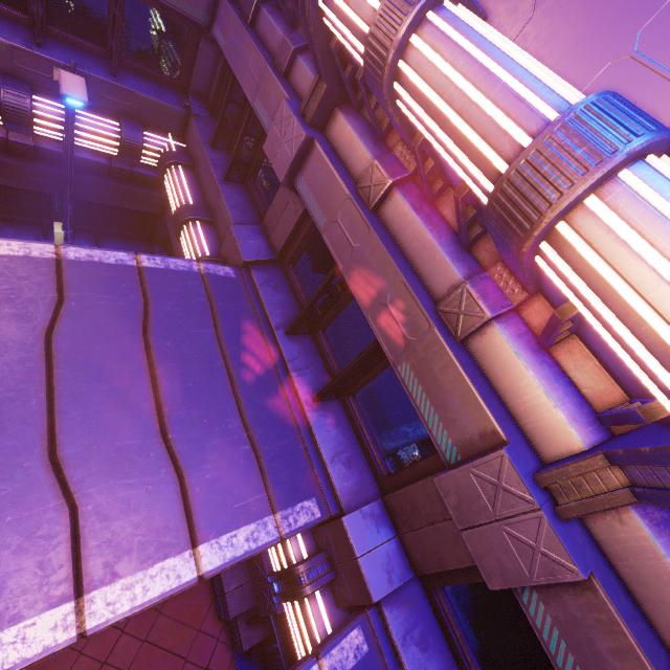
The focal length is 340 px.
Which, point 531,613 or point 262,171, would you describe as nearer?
point 531,613

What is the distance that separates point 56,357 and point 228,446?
6.48ft

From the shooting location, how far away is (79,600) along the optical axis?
2551 mm

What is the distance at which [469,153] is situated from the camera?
2.25 metres

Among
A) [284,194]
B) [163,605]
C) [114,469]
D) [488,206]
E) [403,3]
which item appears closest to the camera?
[488,206]

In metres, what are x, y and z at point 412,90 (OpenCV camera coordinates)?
(0.60, -1.87, 2.57)

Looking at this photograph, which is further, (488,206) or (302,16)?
(302,16)

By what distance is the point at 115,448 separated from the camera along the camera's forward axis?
3221 mm

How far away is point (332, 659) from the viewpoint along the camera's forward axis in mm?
3176

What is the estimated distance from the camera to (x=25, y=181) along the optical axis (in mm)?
7707

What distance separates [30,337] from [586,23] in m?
5.27

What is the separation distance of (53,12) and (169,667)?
12.4 metres

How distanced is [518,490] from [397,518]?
1.98 m

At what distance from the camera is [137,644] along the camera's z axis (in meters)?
6.22

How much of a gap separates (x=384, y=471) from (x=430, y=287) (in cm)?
250

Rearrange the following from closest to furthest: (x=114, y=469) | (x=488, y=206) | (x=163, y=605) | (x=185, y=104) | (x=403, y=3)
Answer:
(x=488, y=206), (x=403, y=3), (x=114, y=469), (x=163, y=605), (x=185, y=104)

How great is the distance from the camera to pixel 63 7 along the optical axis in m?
6.26

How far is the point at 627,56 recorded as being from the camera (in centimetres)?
200

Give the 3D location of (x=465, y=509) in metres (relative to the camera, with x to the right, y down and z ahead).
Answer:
(1.06, 1.42, 2.73)

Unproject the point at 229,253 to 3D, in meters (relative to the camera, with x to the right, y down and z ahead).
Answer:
(-1.90, -1.47, 6.06)

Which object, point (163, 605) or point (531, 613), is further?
point (163, 605)

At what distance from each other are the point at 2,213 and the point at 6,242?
23.5ft

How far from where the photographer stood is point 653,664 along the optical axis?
6.58 ft
